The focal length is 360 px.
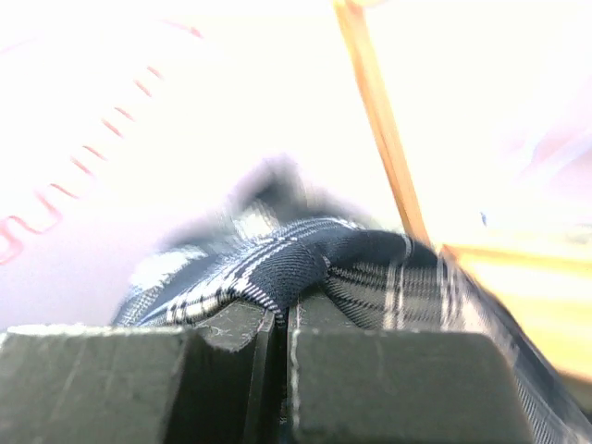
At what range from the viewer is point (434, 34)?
1.685ft

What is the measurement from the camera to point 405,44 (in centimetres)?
51.8

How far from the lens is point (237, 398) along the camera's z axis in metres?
0.054

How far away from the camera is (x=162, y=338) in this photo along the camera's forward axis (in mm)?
34

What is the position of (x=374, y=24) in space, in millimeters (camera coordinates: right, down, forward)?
(98, -271, 500)

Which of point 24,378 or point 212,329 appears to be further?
point 212,329

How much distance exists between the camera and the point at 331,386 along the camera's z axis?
1.23 inches

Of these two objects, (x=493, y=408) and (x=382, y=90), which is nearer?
(x=493, y=408)

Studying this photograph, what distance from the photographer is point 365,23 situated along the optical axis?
18.97 inches

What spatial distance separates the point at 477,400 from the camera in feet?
0.099

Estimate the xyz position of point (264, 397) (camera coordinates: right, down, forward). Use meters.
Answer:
(-0.007, 0.031, 0.063)

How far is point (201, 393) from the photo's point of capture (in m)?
0.038

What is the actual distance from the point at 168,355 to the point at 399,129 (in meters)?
0.599

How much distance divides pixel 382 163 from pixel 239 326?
0.563 metres

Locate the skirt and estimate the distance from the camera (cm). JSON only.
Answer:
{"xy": [296, 264], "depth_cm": 11.3}

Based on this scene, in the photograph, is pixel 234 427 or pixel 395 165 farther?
pixel 395 165

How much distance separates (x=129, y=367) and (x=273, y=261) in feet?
0.257

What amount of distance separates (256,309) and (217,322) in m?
0.012
